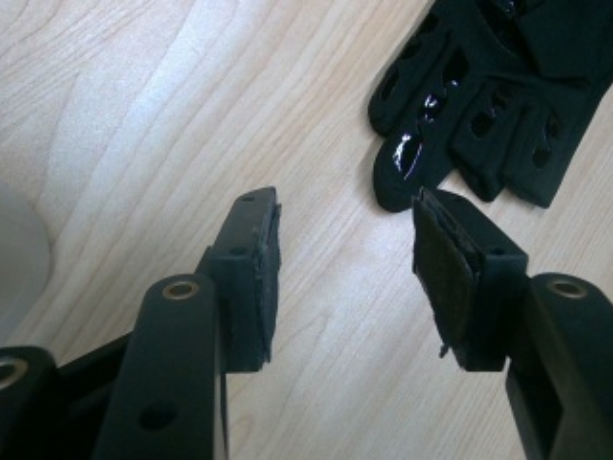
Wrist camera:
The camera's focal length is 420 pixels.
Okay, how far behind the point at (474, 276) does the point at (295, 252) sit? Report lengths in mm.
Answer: 91 mm
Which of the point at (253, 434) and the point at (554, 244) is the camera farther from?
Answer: The point at (554, 244)
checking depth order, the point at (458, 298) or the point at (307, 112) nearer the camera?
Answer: The point at (458, 298)
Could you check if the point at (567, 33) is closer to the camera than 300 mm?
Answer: Yes
